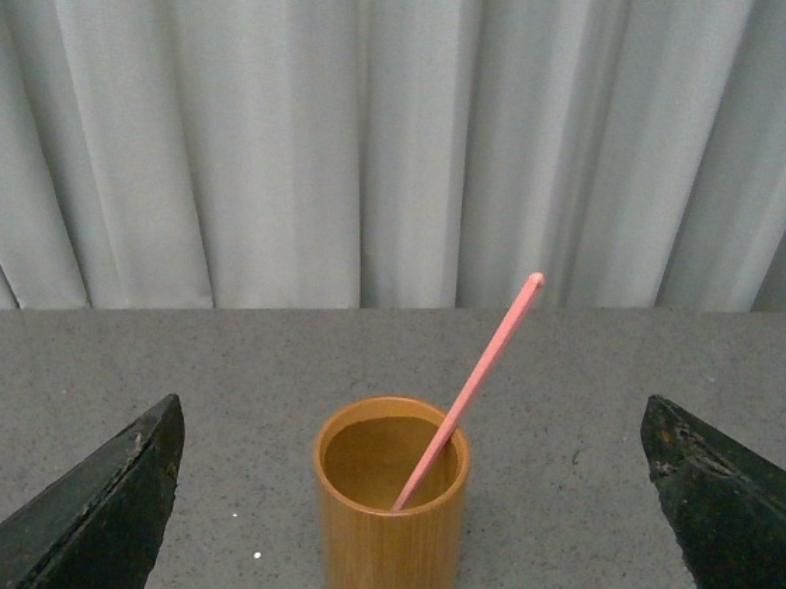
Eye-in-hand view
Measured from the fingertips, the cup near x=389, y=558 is 21 centimeters away.
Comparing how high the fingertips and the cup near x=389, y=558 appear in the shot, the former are higher.
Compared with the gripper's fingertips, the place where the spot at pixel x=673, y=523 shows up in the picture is lower.
